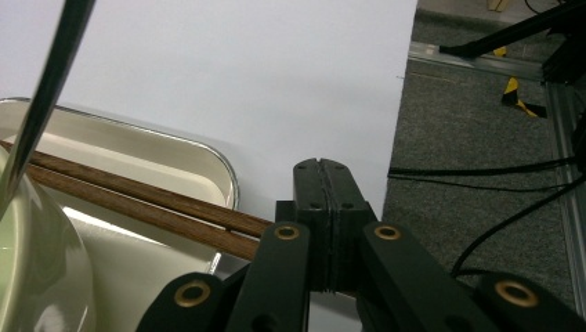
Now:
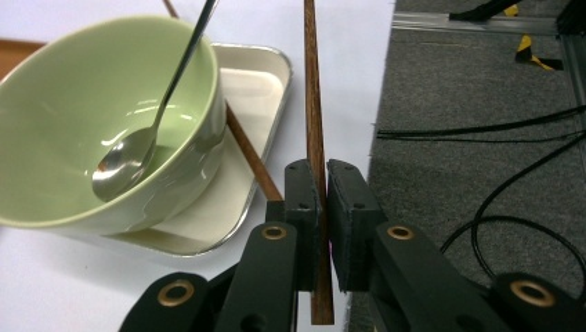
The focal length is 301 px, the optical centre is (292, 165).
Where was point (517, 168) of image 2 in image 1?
[498, 218]
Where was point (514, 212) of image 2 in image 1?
[493, 267]
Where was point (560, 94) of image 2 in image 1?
[543, 143]
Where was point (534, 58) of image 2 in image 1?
[519, 103]
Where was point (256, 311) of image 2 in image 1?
on the gripper
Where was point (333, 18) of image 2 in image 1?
[316, 91]
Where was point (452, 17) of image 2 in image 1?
[442, 50]
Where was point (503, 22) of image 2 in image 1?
[492, 62]
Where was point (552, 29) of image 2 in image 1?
[537, 75]
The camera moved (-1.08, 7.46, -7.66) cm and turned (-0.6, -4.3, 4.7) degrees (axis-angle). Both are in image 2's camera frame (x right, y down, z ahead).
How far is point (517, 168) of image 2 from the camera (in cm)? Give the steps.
Match in image 1: (498, 218)
Lens distortion: small
With the camera's turn undone = (498, 218) rotated by (0.6, 4.3, -4.7) degrees = (536, 199)
Shift in y = 199 - 168 = 31 px
Pixels from centre = 199 - 165 = 34 px
Depth = (focal length * move down - pixels from centre * move ahead) / shift = (301 * 7.46 - 34 * (-7.66)) / 31 = (2245.46 - (-260.44)) / 31 = 2505.9 / 31 = 80.8 cm
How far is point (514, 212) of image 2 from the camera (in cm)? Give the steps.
Match in image 1: (493, 267)
Lens distortion: small
With the camera's turn undone = (493, 267) rotated by (0.6, 4.3, -4.7) degrees = (535, 251)
Shift in y = 251 - 212 = 39 px
Pixels from centre = 251 - 165 = 86 px
Depth = (focal length * move down - pixels from centre * move ahead) / shift = (301 * 7.46 - 86 * (-7.66)) / 39 = (2245.46 - (-658.76)) / 39 = 2904.22 / 39 = 74.5 cm
